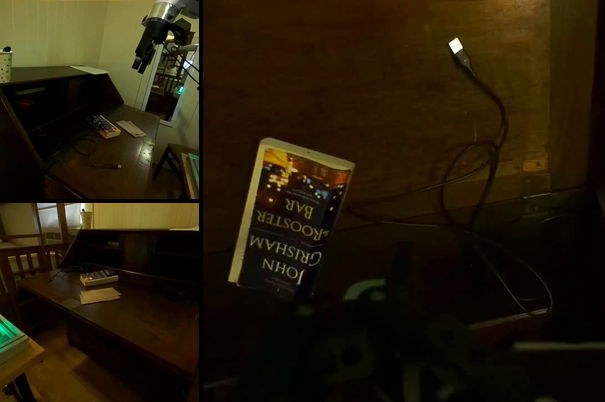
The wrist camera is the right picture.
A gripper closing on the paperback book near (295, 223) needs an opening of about 10.4 centimeters.
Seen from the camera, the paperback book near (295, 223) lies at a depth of 49.7 centimeters.
